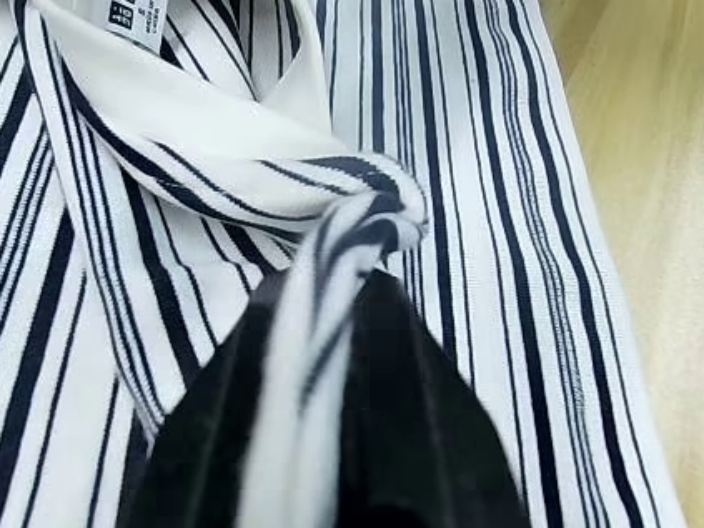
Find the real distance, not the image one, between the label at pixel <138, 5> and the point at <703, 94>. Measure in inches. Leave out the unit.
8.6

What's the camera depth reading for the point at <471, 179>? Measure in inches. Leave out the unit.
6.2

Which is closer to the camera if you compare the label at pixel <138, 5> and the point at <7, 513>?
point at <7, 513>

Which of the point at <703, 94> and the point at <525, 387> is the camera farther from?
point at <703, 94>

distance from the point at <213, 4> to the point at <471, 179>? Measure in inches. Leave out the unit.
3.8

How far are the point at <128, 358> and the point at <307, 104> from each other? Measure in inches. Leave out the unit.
3.1

